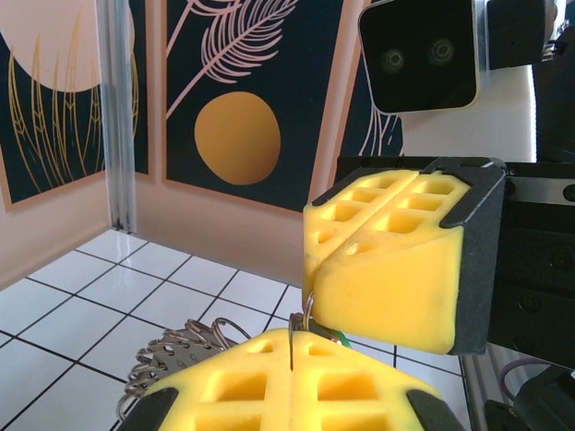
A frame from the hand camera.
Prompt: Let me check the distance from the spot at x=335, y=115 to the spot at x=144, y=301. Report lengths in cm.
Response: 44.4 centimeters

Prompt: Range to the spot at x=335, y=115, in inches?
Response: 24.9 inches

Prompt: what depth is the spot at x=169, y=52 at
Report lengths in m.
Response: 0.668 meters

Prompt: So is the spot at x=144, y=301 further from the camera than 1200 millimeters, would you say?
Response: No

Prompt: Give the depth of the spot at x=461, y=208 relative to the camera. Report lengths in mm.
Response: 99 millimeters

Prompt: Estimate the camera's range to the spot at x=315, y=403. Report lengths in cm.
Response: 6.0 centimeters

